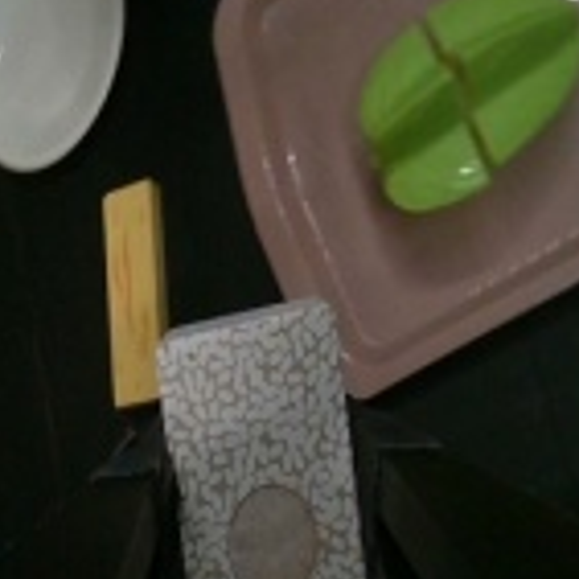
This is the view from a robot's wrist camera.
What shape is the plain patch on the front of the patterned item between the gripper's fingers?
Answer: The patch is a rounded oval.
For this image, determine the depth of point x=2, y=190. [m] Number only.
Answer: 0.36
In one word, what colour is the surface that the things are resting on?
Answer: Black
What's the distance from my viewpoint to the pink tray at x=322, y=256? [m] Number only.
Answer: 0.27
does point x=232, y=256 sit further than 0.57 m away from the lens
(yes/no)
Answer: no
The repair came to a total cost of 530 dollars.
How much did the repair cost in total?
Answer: 530 dollars
What's the camera's distance to point x=30, y=51? [m] Number only.
Answer: 0.36
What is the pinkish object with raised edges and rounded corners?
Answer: It is a shallow tray.
